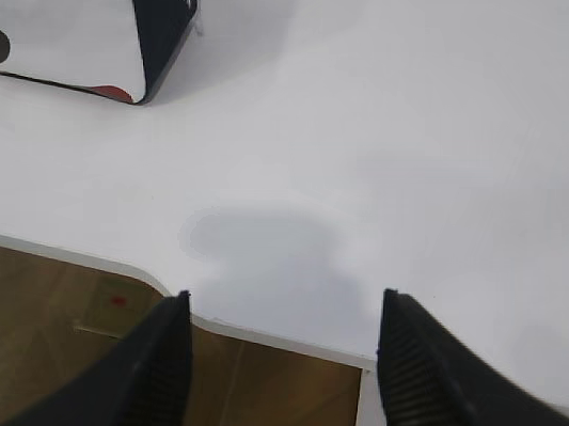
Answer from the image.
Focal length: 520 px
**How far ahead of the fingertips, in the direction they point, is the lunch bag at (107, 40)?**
29.9cm

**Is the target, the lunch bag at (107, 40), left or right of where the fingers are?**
left

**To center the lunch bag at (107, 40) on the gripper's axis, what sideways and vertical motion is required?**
left by 12.1cm, up by 3.5cm

